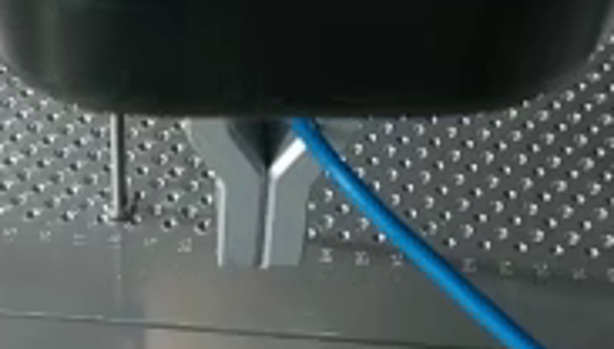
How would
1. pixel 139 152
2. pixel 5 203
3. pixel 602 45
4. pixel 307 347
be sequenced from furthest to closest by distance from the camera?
1. pixel 602 45
2. pixel 139 152
3. pixel 5 203
4. pixel 307 347

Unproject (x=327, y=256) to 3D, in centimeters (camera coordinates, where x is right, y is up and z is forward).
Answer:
(1.1, -4.6, 58.0)

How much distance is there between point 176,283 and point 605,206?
10.29 inches

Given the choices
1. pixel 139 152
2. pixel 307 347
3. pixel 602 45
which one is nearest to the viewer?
pixel 307 347

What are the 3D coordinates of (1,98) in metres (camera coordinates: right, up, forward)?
(-0.194, 0.048, 0.634)

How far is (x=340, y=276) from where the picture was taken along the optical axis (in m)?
0.571

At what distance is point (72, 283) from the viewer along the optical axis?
21.42 inches

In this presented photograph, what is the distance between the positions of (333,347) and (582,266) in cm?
15.5

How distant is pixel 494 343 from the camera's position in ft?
1.819

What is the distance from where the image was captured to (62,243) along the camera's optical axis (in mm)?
562

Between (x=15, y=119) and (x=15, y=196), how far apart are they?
0.212ft

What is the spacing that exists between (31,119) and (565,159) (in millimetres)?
332

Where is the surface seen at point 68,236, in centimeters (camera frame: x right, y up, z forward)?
(-13.4, -3.5, 56.6)

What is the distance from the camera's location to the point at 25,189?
0.584 meters

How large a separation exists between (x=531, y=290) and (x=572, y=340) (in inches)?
1.39

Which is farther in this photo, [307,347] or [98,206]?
[98,206]

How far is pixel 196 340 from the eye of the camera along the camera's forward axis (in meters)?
0.530

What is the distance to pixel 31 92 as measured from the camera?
2.105 feet

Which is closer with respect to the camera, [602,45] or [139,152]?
[139,152]

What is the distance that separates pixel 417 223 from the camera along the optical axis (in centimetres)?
60.5

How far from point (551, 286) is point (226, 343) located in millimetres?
185

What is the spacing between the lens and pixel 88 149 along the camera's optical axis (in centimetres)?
61.3
